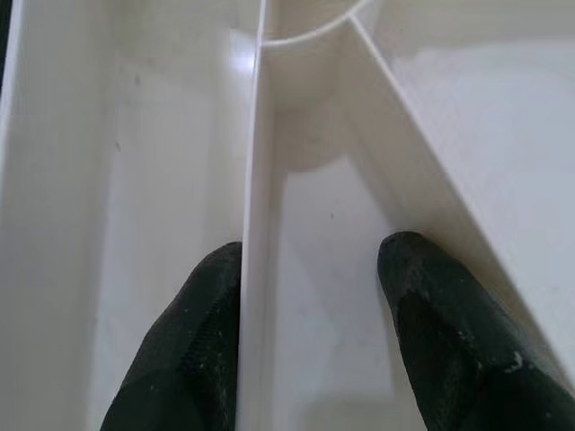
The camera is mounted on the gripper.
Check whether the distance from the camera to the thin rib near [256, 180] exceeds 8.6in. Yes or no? no
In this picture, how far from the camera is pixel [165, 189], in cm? The depth is 10.6cm.
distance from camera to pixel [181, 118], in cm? Estimated at 11.0cm.
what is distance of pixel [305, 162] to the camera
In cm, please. 10.6cm or so.
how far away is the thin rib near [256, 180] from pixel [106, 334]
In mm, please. 59mm or so.
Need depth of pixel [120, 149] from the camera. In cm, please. Its depth is about 10.8cm.
